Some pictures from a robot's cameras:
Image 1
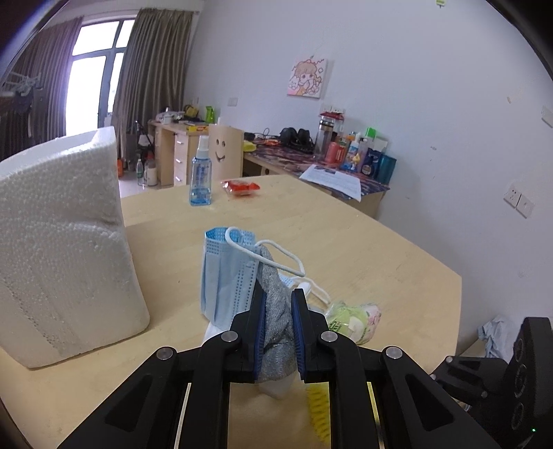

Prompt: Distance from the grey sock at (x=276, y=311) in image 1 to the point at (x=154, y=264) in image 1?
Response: About 19.4 centimetres.

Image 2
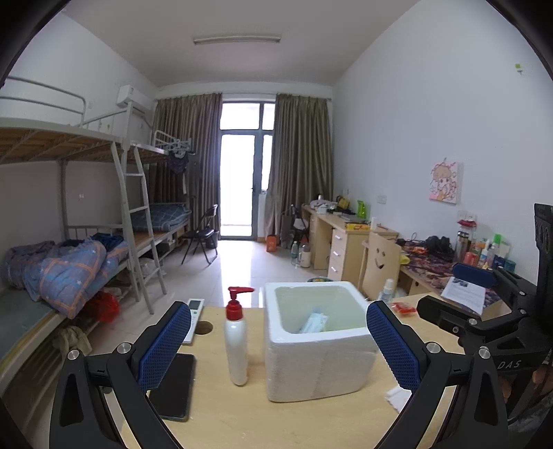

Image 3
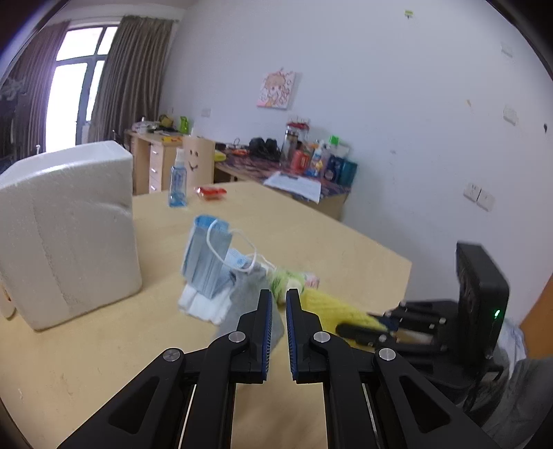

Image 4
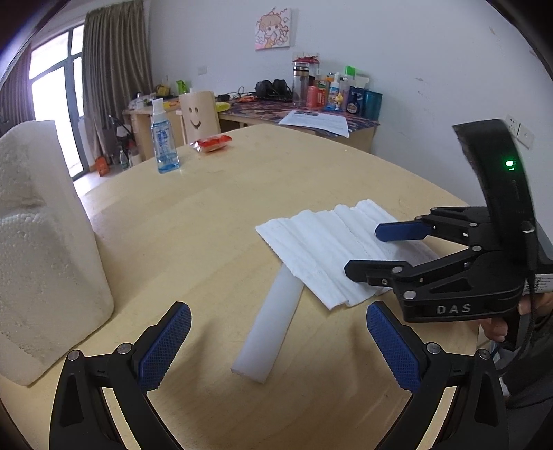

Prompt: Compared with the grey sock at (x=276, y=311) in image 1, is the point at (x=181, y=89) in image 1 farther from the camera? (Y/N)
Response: Y

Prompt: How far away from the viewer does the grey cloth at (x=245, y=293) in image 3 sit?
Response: Depth: 22.7 centimetres.

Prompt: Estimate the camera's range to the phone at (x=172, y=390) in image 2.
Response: Around 27.7 centimetres.

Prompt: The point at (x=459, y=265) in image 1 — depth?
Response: Approximately 79.0 centimetres.

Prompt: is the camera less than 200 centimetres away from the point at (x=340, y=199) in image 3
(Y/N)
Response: Y

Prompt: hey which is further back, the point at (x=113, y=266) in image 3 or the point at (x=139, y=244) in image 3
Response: The point at (x=139, y=244) in image 3.

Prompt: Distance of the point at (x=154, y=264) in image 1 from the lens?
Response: Around 23.2 centimetres.

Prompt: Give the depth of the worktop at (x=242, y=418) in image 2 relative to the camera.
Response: Roughly 25.7 centimetres.

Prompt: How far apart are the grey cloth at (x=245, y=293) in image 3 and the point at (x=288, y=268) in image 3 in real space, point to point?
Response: It comes to 12.9 centimetres.

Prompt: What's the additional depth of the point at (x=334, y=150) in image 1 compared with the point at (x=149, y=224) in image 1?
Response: It's 72.0 centimetres farther away.

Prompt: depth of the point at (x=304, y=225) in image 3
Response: 51.0 centimetres, roughly.

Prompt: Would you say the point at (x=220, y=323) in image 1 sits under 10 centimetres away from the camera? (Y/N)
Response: N

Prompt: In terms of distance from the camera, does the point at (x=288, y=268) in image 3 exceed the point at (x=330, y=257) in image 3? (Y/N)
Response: N

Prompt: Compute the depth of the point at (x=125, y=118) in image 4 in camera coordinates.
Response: Roughly 200.4 centimetres.

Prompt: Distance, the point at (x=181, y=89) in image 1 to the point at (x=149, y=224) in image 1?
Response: Around 349.3 centimetres, point to point.

